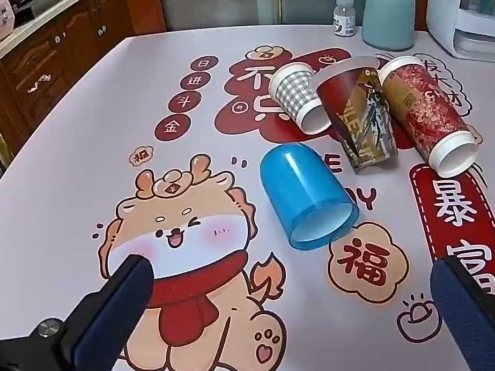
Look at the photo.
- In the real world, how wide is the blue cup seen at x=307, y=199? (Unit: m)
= 0.067
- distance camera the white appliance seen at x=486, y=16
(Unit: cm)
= 53.4
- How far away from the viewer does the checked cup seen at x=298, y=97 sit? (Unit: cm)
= 42.1
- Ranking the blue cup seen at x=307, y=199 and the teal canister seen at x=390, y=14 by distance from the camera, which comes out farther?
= teal canister
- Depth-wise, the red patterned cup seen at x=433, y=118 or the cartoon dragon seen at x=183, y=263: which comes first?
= cartoon dragon
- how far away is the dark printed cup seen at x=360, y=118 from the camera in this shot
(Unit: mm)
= 350
